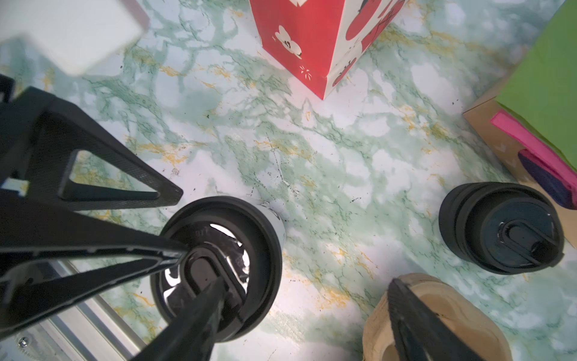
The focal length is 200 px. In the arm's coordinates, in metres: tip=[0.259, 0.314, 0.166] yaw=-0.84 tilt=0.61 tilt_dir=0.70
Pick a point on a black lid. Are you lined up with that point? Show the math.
Black lid: pixel (262, 244)
Where the gripper would land if lowered vertically: (299, 238)
Error right in the picture: about -0.025 m
Error up in the picture: about 0.014 m (measured in the arm's xy plane; from this camera angle, the point appears below the landing spot)
Picture right, in the arm's axes = (cos(yaw), sin(yaw)) = (cos(-0.84), sin(-0.84)) = (0.667, -0.745)
Picture up, in the arm's axes = (-sin(yaw), cos(yaw)) = (0.745, 0.667)
Move = error right * picture right + error up * picture up = -0.025 * (0.667, -0.745) + 0.014 * (0.745, 0.667) = (-0.006, 0.028) m
Goal = tip + move = (0.259, 0.314) + (-0.006, 0.028) = (0.253, 0.342) m
Length of the move = sqrt((-0.006)^2 + 0.028^2) = 0.029 m
Lined up (within 0.02 m)? 0.029 >= 0.02, so no
